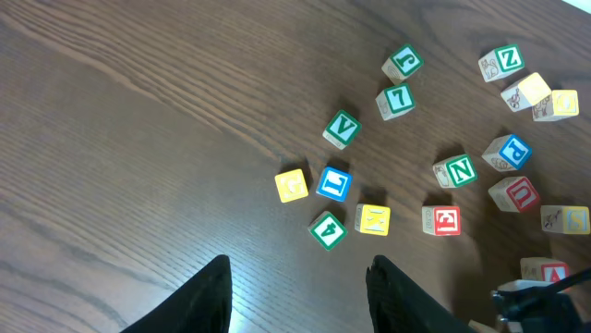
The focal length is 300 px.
**Question:** At a 0.053 m opening, is the blue-faced cube near [335, 179] narrow enough for the gripper fingers? Return a boolean.
**Answer:** True

**Question:** How must the blue-faced cube near [335, 179] translate in the camera frame (left/right, up/down, forward/back) to arrive where the yellow cube near [292, 189] is? Measure in m. Count right and up and forward as positive.
**Answer:** (-0.047, -0.010, -0.002)

**Question:** Does the yellow cube near [292, 189] have a width larger than 0.07 m? Return a boolean.
**Answer:** False

